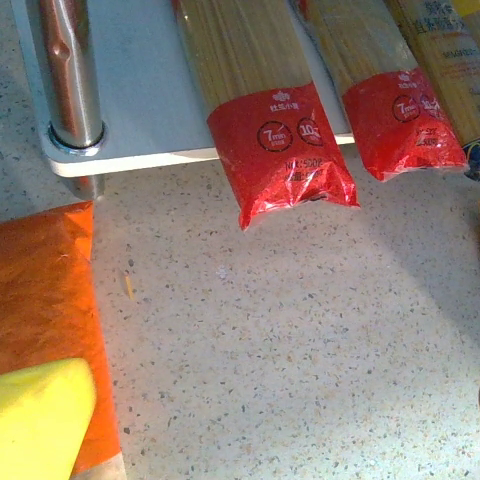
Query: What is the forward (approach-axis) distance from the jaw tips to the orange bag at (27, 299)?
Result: 3.6 inches more.
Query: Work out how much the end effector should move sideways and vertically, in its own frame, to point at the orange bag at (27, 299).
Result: The gripper should go 5.2 inches left and 1.7 inches down.
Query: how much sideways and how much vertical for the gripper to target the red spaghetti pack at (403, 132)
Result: 3.2 inches right and 0.6 inches up.
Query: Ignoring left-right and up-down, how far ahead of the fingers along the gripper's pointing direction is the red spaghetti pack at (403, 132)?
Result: About 8.3 inches along the axis.
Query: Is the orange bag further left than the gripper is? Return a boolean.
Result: True
